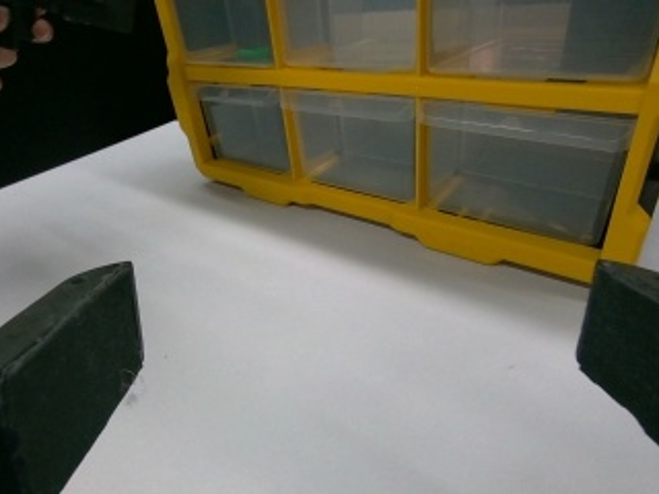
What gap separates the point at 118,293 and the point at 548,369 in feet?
0.704

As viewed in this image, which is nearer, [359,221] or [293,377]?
[293,377]

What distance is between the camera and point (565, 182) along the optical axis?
264mm

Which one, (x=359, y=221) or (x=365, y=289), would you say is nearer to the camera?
(x=365, y=289)

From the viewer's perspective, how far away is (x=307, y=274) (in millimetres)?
319

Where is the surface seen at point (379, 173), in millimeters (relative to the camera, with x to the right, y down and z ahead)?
(38, -56, 345)

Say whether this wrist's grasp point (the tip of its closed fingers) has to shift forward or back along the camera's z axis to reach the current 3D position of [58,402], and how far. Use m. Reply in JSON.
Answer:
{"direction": "back", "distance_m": 0.045}

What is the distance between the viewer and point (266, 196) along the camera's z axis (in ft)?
1.376

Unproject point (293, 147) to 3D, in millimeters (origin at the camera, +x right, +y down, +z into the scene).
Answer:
(-31, -85, 380)

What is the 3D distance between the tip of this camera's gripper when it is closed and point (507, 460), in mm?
134

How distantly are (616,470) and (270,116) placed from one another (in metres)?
0.331

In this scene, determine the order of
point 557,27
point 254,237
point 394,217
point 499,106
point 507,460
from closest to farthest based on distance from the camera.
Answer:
point 507,460 < point 557,27 < point 499,106 < point 394,217 < point 254,237

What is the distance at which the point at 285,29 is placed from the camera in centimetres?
33.1

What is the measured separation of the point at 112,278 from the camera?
8.4 cm

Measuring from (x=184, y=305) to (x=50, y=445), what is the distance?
245 mm

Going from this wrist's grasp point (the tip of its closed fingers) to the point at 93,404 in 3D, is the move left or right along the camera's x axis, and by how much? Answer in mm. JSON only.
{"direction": "left", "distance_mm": 47}

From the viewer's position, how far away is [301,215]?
0.396 metres

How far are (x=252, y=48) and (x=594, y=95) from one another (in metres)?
0.248

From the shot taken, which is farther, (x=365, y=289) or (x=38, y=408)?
(x=365, y=289)

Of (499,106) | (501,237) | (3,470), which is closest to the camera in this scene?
(3,470)

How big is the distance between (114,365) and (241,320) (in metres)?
0.203

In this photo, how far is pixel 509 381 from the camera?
0.224 meters

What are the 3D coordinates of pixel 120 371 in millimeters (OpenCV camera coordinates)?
(-41, 24, 86)

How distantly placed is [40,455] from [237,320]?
0.732 ft

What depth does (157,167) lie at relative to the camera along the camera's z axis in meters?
0.536

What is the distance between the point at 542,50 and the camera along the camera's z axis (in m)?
0.236

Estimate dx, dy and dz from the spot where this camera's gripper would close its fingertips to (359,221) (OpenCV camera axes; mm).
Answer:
(19, -28, 263)
